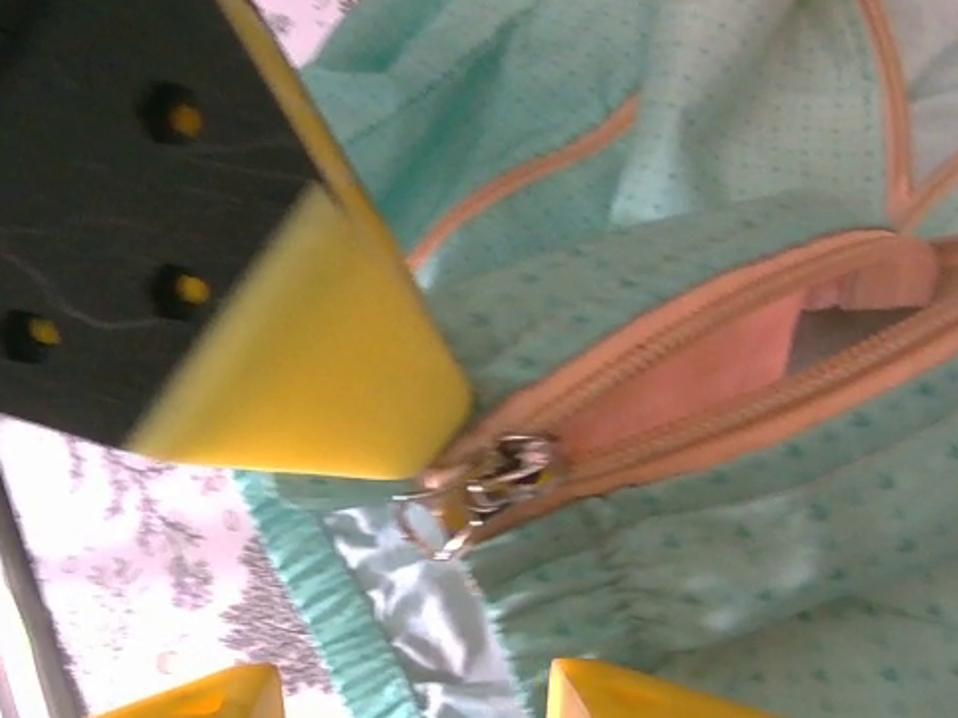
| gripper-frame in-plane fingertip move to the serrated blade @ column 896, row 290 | No serrated blade in this image |
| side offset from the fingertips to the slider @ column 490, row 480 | Right 0.4 inches |
